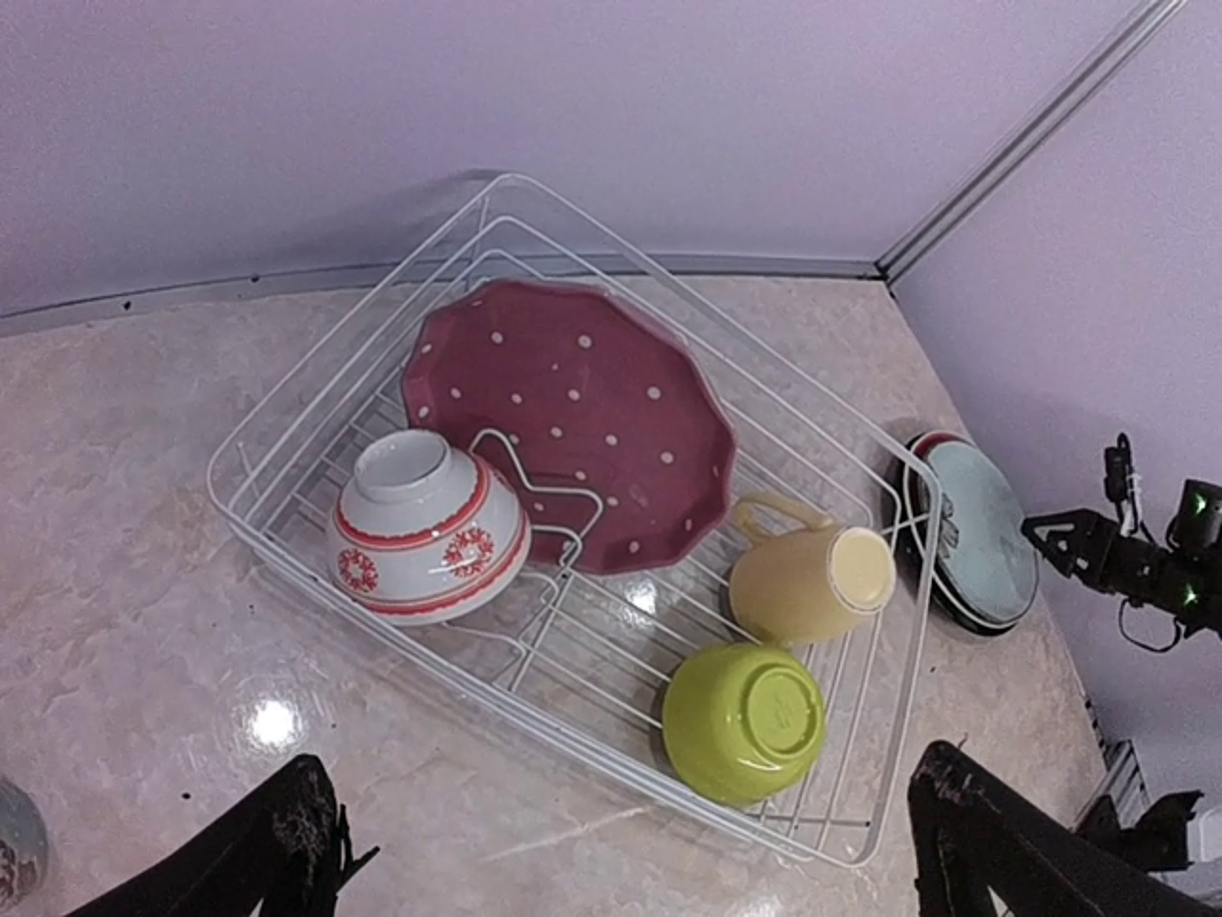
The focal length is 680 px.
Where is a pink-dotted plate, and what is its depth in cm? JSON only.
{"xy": [604, 405], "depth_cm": 35.6}
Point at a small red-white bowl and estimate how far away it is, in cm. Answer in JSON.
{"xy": [426, 526], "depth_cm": 30.3}
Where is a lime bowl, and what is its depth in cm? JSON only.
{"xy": [745, 717], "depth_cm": 36.8}
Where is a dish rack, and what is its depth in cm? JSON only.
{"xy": [575, 654], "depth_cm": 42.4}
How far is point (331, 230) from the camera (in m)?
0.46
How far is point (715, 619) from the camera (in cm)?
48.0
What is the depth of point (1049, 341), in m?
0.70
